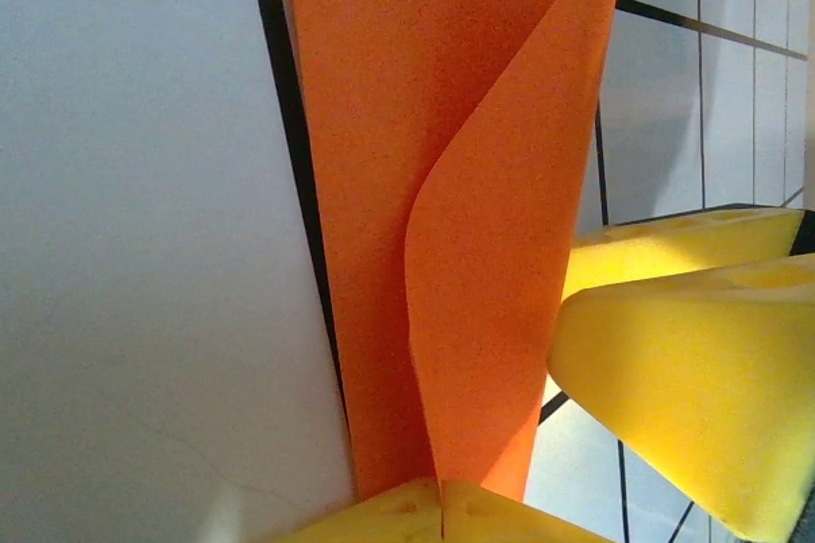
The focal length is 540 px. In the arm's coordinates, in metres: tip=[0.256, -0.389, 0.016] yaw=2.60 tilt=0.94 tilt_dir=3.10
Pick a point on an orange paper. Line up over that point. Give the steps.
Orange paper: pixel (451, 94)
Spot straight below the gripper: (409, 497)
Error right in the image ≈ 0.006 m
Error up in the image ≈ 0.072 m
Image right, in the arm's axes = (cos(yaw), sin(yaw)) = (cos(2.60), sin(2.60)) = (-0.857, 0.516)
Image up, in the arm's axes = (-sin(yaw), cos(yaw)) = (-0.516, -0.857)
Move = error right × image right + error up × image up = 0.006 × (-0.857, 0.516) + 0.072 × (-0.516, -0.857) = (-0.042, -0.059) m
New position = tip + move = (0.256, -0.389) + (-0.042, -0.059) = (0.214, -0.448) m
Length of the move = √((-0.042)² + (-0.059)²) = 0.072 m
Lined up already (within 0.02 m)? 0.072 ≥ 0.02, so no
